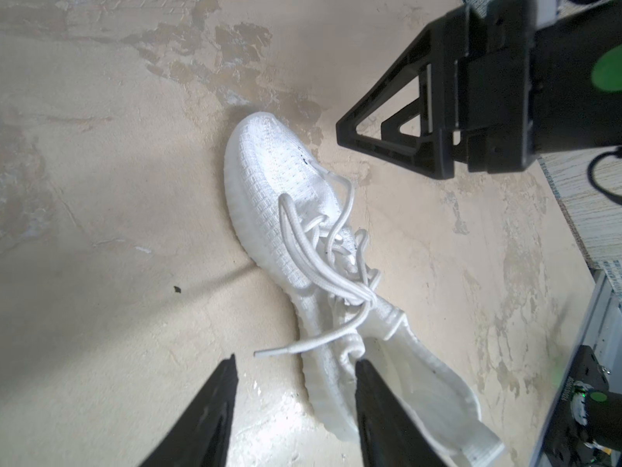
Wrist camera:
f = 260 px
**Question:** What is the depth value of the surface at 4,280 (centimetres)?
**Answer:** about 13.1 cm

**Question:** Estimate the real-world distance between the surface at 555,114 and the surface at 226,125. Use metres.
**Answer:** about 0.204 m

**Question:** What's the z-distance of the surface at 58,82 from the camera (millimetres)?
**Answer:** about 159 mm

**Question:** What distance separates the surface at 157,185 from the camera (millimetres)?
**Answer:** about 178 mm

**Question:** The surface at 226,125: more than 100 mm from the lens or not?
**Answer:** yes

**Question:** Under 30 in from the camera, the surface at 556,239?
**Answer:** yes

